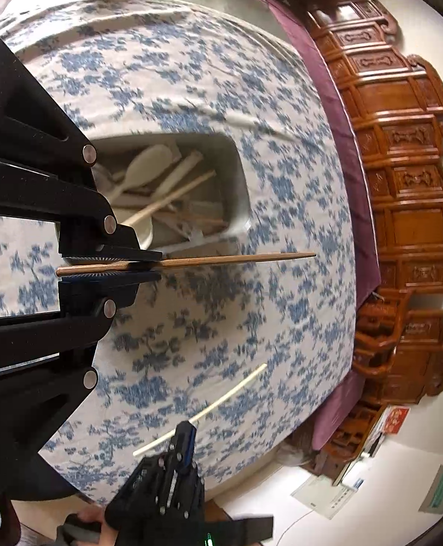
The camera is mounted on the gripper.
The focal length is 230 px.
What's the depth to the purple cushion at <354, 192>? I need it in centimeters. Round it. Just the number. 81
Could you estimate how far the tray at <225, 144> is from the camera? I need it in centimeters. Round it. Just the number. 24
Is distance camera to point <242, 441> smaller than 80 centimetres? Yep.
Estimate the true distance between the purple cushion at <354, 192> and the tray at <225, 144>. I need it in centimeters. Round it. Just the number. 82
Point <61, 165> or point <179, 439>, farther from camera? point <179, 439>
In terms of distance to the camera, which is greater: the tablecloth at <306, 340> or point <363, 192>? point <363, 192>
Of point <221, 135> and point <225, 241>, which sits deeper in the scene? point <225, 241>
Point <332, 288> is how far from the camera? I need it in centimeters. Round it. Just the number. 50
